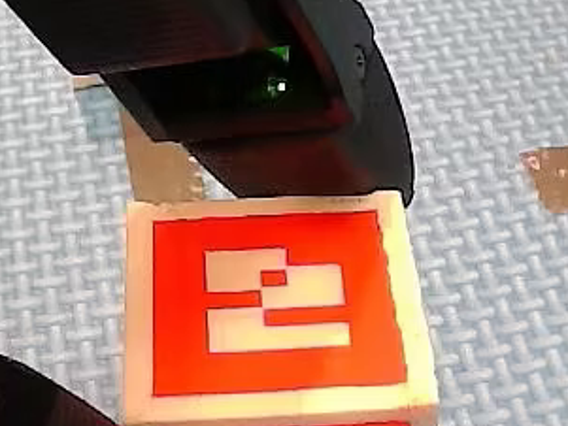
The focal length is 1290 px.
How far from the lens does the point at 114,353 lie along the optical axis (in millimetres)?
175

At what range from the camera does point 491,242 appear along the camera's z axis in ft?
0.632

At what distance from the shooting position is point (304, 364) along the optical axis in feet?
0.426

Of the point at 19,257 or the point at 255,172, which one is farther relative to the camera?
the point at 19,257

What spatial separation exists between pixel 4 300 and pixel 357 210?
0.062 m

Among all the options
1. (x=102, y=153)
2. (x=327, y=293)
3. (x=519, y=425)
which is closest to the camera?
(x=327, y=293)

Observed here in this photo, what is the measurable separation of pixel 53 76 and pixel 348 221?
0.316ft

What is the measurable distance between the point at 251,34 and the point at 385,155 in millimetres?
33

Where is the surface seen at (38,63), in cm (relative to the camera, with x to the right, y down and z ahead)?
(-4.4, -2.7, 22.8)

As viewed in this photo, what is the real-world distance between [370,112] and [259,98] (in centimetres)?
1.4

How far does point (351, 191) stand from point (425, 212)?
51 millimetres

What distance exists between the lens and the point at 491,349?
176 millimetres

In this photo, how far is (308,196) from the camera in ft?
0.484

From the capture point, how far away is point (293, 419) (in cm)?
12.6

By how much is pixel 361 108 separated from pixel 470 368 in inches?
2.01

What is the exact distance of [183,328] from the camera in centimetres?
13.3

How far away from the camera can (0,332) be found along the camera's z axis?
17.8 centimetres

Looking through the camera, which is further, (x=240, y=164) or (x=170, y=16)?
(x=240, y=164)

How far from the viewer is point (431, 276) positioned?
0.187 m

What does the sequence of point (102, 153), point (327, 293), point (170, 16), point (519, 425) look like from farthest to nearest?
1. point (102, 153)
2. point (519, 425)
3. point (327, 293)
4. point (170, 16)

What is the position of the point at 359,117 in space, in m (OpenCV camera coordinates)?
(0.008, -0.010, 0.139)

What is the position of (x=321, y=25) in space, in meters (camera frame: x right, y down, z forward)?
(0.004, -0.019, 0.128)

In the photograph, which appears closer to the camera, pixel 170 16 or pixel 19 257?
pixel 170 16
